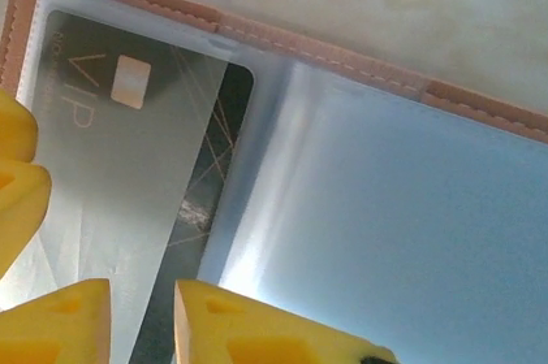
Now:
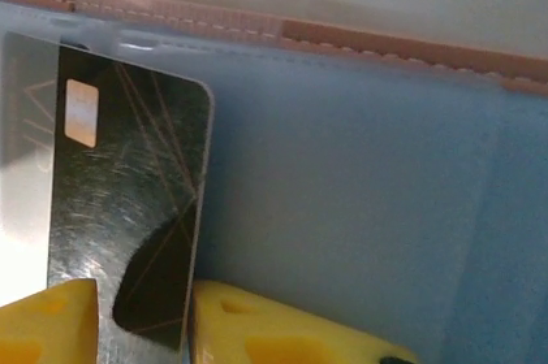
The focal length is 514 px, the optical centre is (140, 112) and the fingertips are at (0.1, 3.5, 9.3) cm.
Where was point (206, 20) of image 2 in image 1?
[353, 65]
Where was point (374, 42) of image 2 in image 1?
[507, 111]
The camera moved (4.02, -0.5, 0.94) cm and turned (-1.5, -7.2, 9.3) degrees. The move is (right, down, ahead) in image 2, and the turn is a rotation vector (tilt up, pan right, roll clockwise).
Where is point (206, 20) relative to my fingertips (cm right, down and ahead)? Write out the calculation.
Match in image 1: (353, 65)
Lens distortion: small
Without the rotation = (353, 65) rotated by (1.5, 7.2, -9.3) degrees = (421, 7)
Parallax in x = 421 - 206 = 215 px
Pixels from centre = 421 - 140 = 281 px
Depth = (focal length * move right - pixels from centre * move ahead) / parallax = (514 * 4.02 - 281 * 0.94) / 215 = (2066.28 - 264.14) / 215 = 1802.14 / 215 = 8.4 cm
Right of the camera = (x - centre x) * depth / focal length = (206 - 140) * 8.4 / 514 = 1.1 cm
Down from the camera = (y - centre y) * depth / focal length = (20 - 112) * 8.4 / 514 = -1.5 cm
From the fingertips = (right, down, depth) - fingertips = (1.1, -1.5, 8.4) - (0.1, 3.5, 9.3) = (1.0, -5.0, -0.9) cm
If I closed now, would that point be between the fingertips? no
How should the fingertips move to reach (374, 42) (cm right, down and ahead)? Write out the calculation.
Match in image 1: (507, 111)
Lens distortion: small
Without the rotation = (507, 111) rotated by (1.5, 7.2, -9.3) degrees = (608, 25)
Parallax in x = 608 - 374 = 234 px
Pixels from centre = 608 - 140 = 468 px
Depth = (focal length * move right - pixels from centre * move ahead) / parallax = (514 * 4.02 - 468 * 0.94) / 234 = (2066.28 - 439.92) / 234 = 1626.36 / 234 = 7.0 cm
Right of the camera = (x - centre x) * depth / focal length = (374 - 140) * 7.0 / 514 = 3.2 cm
Down from the camera = (y - centre y) * depth / focal length = (42 - 112) * 7.0 / 514 = -1.0 cm
From the fingertips = (right, down, depth) - fingertips = (3.2, -1.0, 7.0) - (0.1, 3.5, 9.3) = (3.1, -4.5, -2.3) cm
If I closed now, would that point be between the fingertips? no
